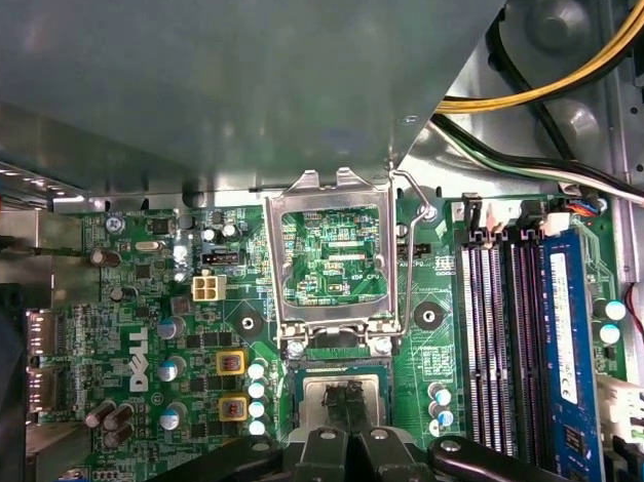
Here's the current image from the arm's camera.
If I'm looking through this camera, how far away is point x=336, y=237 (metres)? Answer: 0.172 metres from the camera.
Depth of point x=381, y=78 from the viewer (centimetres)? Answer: 8.5 centimetres from the camera.
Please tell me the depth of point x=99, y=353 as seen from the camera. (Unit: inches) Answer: I'd say 6.6 inches.
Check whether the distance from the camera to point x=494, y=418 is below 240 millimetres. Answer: Yes
